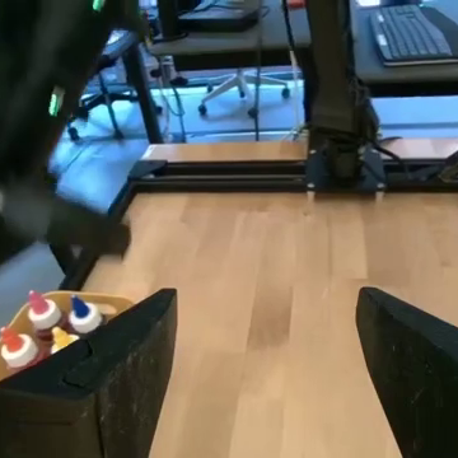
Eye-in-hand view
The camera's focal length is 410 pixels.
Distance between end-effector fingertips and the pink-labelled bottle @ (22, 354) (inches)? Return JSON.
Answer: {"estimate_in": 13.8}
